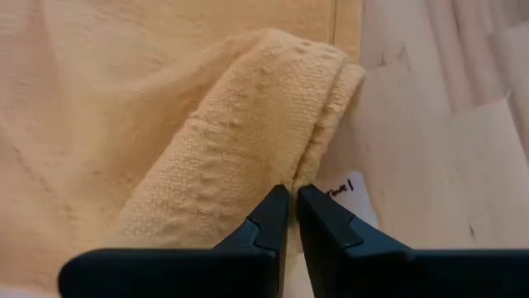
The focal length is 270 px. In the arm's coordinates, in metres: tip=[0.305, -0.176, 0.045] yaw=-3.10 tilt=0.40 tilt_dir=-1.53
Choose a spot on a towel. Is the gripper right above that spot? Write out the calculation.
Towel: pixel (240, 149)
Spot straight below the gripper: (284, 188)
Offset right in the image ≈ -0.021 m
Offset up in the image ≈ 0.020 m
Image right, in the arm's axes = (cos(yaw), sin(yaw)) = (cos(-3.10), sin(-3.10)) = (-0.999, -0.042)
Image up, in the arm's axes = (-sin(yaw), cos(yaw)) = (0.042, -0.999)
Move = offset right · image right + offset up · image up = -0.021 · (-0.999, -0.042) + 0.020 · (0.042, -0.999) = (0.022, -0.019) m
New position = tip + move = (0.305, -0.176) + (0.022, -0.019) = (0.327, -0.195) m
Length of the move = √(0.022² + (-0.019)²) = 0.029 m
Lined up (within 0.02 m)? 0.029 ≥ 0.02, so no
